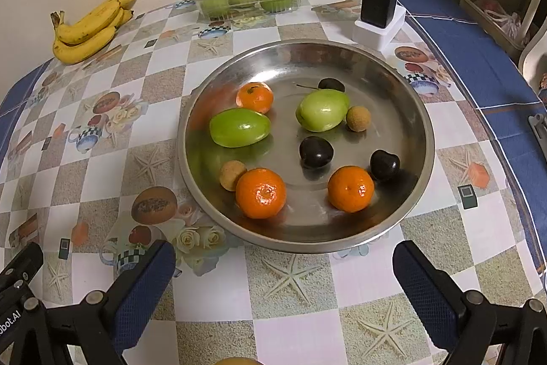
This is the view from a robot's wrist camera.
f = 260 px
### Which of these is tinier in real life, the small dark fruit at (317, 151) or the round shallow stainless-steel dish at (308, 225)? Format: JSON
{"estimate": "small dark fruit"}

### Check this for me: is the green mango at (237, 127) narrower than 2 cm? Format: JSON
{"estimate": false}

### Measured from the round shallow stainless-steel dish at (308, 225), is the green mango up or down in the camera frame? Format: JSON
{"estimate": "up"}

### With the round shallow stainless-steel dish at (308, 225) as the fixed target, is the small dark fruit at (317, 151) moved down or up in the image? Format: JSON
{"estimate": "down"}

